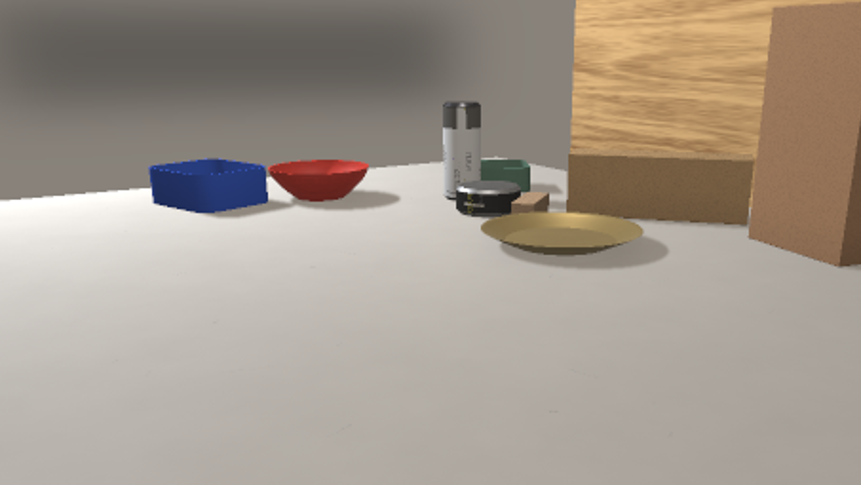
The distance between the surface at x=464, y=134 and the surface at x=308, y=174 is 0.262 m.
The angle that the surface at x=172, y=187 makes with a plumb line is 0°.
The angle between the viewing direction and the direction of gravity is 76°.
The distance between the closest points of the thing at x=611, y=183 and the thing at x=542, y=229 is 0.064 m.
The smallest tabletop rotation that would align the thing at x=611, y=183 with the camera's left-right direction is 19°.
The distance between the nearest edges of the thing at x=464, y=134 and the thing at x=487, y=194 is 0.033 m.
